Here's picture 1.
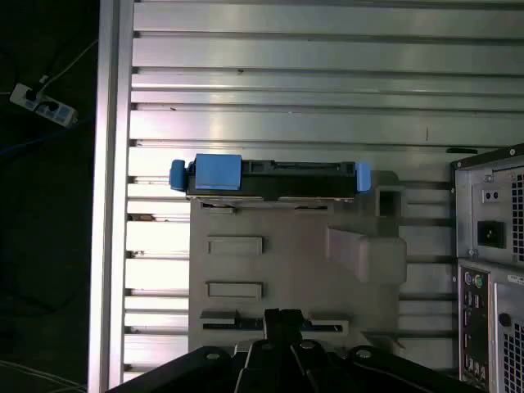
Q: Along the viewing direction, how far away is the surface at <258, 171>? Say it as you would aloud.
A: Nineteen centimetres
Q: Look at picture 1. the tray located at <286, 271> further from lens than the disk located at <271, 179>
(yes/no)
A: Yes
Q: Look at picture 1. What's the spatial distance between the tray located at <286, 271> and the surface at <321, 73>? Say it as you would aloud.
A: Twenty-two centimetres
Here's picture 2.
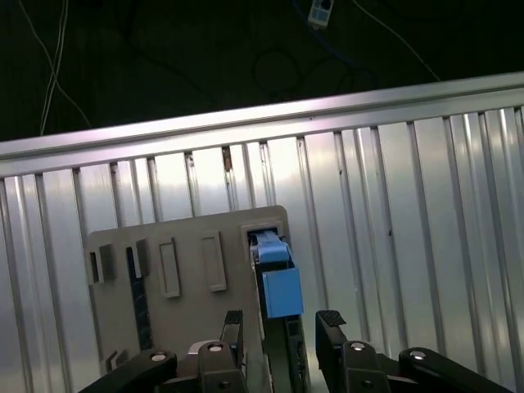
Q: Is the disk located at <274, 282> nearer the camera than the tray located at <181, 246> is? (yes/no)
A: Yes
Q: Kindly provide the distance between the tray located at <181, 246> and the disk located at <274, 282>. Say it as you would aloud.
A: Seventeen centimetres
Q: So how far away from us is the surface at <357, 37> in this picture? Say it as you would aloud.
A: One hundred nineteen centimetres
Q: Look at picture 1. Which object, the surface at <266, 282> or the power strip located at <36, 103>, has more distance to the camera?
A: The power strip located at <36, 103>
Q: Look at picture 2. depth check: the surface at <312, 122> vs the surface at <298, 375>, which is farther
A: The surface at <312, 122>
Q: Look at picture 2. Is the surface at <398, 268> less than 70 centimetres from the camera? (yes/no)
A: Yes
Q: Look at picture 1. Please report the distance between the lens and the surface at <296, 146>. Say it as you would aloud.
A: Thirty-five centimetres
